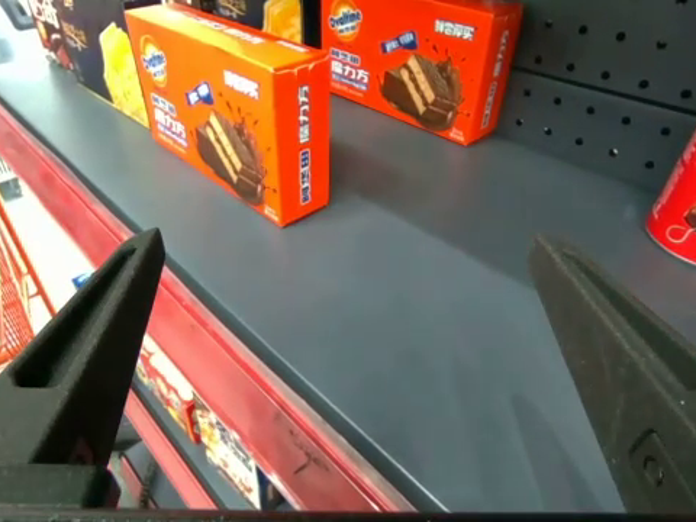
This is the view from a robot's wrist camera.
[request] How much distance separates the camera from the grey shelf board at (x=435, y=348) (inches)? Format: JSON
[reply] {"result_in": 10.1}
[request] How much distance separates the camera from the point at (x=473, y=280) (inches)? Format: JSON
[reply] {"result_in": 11.7}
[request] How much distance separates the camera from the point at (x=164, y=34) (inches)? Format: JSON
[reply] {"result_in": 13.1}
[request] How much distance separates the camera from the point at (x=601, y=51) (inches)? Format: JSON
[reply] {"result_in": 14.9}
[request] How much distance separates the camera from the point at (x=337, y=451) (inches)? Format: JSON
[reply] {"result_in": 8.8}
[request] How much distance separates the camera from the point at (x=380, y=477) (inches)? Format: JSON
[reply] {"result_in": 8.4}
